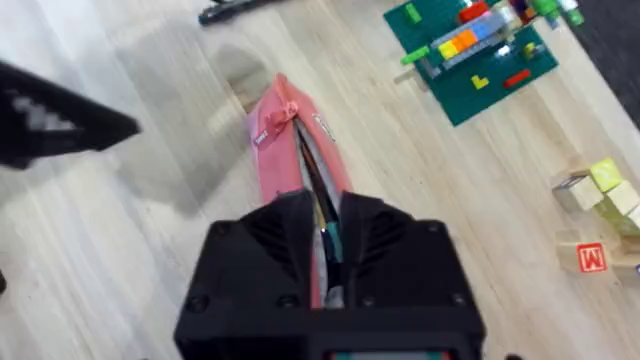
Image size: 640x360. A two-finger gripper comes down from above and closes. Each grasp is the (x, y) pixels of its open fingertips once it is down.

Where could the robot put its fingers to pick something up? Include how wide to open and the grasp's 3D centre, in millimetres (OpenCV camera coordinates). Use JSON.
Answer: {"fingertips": [[519, 40], [539, 64]], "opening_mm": 38, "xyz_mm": [250, -150, 447]}

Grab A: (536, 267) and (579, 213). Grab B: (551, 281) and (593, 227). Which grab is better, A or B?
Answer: B

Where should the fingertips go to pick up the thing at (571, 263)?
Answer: [[567, 221], [580, 289]]

